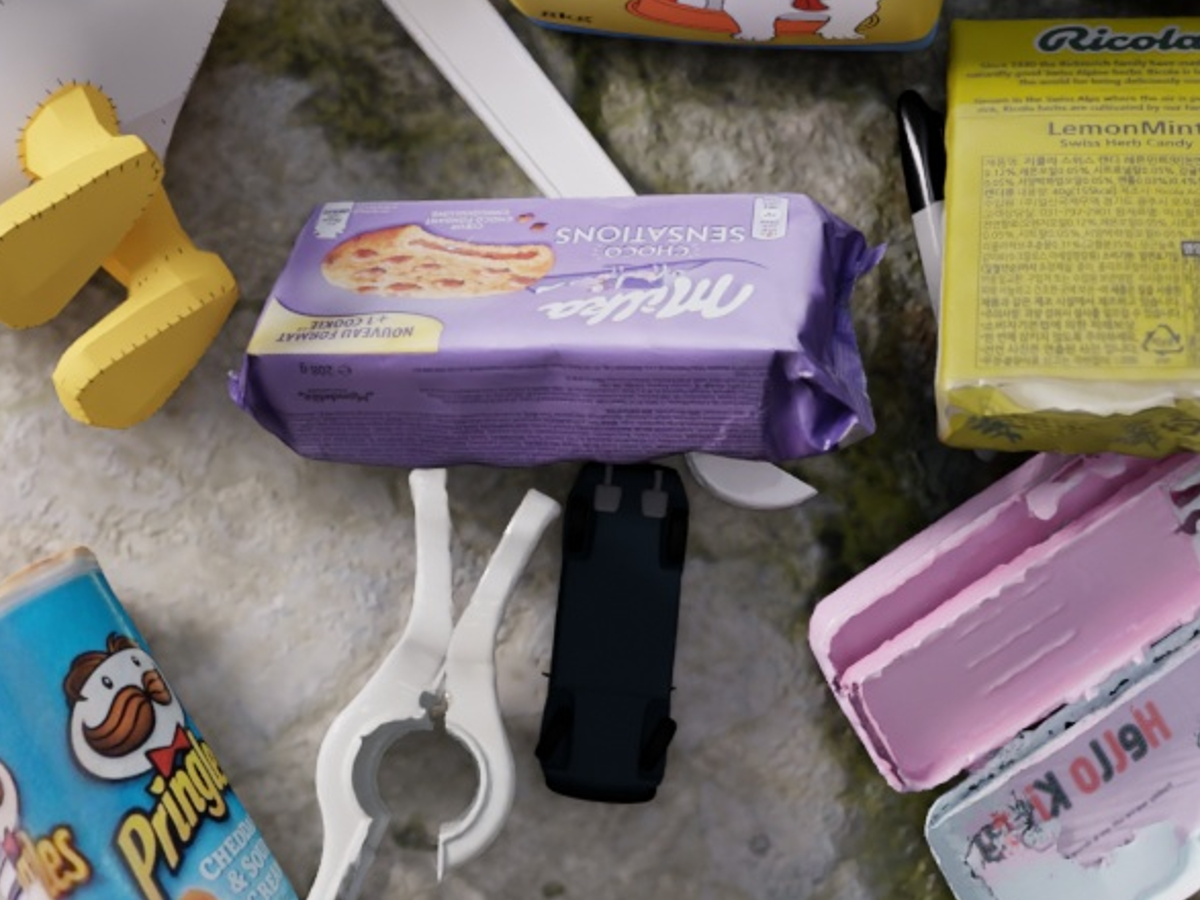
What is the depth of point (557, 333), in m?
0.586
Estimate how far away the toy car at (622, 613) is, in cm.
63.4
